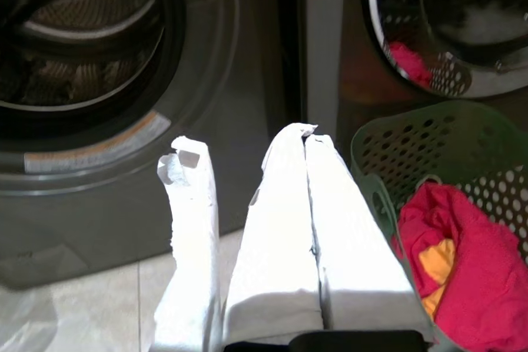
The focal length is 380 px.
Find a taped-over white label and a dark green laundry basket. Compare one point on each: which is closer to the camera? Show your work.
Taped-over white label: pixel (96, 155), depth ≈ 63.0 cm
Dark green laundry basket: pixel (452, 140), depth ≈ 71.1 cm
Compare the depths: 63.0 < 71.1
Answer: taped-over white label
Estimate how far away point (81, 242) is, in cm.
74.3
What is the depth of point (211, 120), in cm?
61.4
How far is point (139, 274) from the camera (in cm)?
84.1
